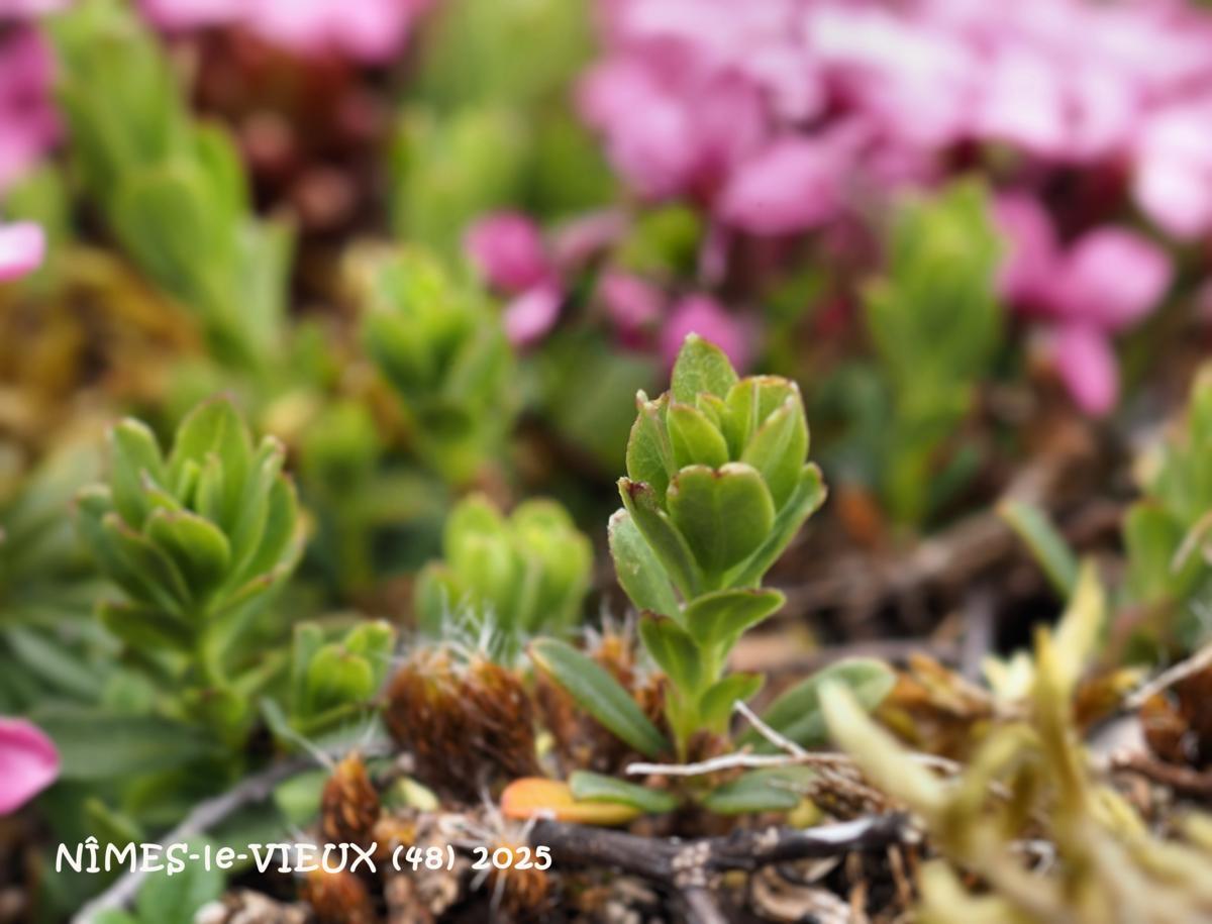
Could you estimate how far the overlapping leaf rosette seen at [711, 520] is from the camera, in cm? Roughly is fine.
The depth of the overlapping leaf rosette seen at [711, 520] is 13cm.
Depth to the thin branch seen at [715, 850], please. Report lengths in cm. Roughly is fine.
The z-distance from the camera to the thin branch seen at [715, 850] is 14cm.
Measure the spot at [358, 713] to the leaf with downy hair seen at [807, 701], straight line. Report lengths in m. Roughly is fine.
A straight line from the spot at [358, 713] to the leaf with downy hair seen at [807, 701] would be 0.03m long.
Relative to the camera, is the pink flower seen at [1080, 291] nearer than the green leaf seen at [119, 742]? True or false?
false
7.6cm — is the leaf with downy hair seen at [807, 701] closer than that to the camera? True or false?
false
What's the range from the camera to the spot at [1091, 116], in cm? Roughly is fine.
The spot at [1091, 116] sits 19cm from the camera.
